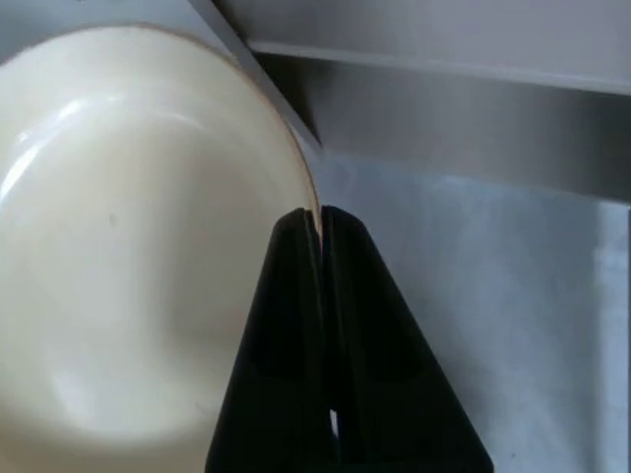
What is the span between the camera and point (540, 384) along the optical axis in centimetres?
70.9

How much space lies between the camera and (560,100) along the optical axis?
2.024ft

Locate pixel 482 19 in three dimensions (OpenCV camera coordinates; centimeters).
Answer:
(12.2, -16.1, 37.9)

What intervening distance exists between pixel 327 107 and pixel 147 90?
21.96 inches

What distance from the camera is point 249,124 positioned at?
0.467 ft

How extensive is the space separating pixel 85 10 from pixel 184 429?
1.119 feet

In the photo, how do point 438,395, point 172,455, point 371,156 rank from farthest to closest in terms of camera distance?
point 371,156 → point 172,455 → point 438,395

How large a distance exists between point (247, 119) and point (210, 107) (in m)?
0.01

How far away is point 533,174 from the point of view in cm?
62.0

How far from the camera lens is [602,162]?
600mm

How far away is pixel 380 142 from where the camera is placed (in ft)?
2.21

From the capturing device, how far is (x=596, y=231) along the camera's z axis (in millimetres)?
704

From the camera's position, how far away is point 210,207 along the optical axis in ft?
0.50

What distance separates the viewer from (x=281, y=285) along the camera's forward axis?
0.10 meters

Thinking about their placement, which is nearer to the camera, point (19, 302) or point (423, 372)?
point (423, 372)

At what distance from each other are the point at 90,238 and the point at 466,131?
0.56 metres

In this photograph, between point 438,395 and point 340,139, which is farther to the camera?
point 340,139

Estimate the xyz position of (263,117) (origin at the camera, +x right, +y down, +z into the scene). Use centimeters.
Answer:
(-1.4, -3.2, 13.6)

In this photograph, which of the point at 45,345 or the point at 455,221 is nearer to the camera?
the point at 45,345

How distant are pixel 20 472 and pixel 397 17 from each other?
15.01 inches

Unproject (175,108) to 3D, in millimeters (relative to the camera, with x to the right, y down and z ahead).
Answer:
(-44, -40, 154)

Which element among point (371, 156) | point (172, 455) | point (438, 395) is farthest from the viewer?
point (371, 156)

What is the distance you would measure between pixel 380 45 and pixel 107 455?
348mm
